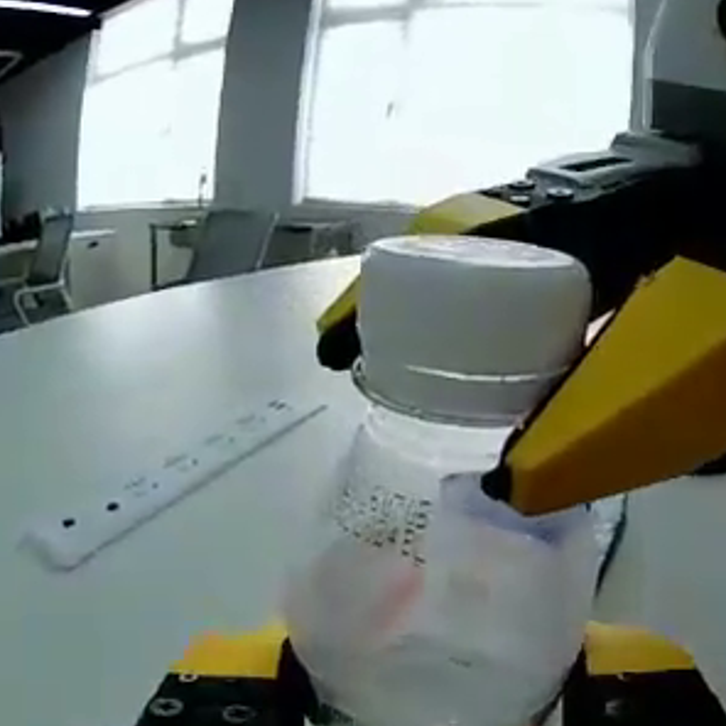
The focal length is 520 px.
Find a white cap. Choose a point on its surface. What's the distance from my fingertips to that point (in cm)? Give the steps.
Where the fingertips would meet: pixel (423, 601), depth ≈ 12.4 cm
White cap: pixel (472, 320), depth ≈ 6.4 cm
Ahead = object depth - fingertip depth = 6.4 - 12.4 = -6.0 cm
Right of the fingertips ≈ 0.7 cm
Down from the fingertips ≈ -6.1 cm
Distance = √(ahead² + right² + down²) = √((-6.0)² + 0.7² + (-6.1)²) = 8.6 cm
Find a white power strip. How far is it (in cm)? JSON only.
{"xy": [67, 538], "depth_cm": 24.9}
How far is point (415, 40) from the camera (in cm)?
225.3
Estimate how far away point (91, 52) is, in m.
2.89
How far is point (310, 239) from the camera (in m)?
2.26
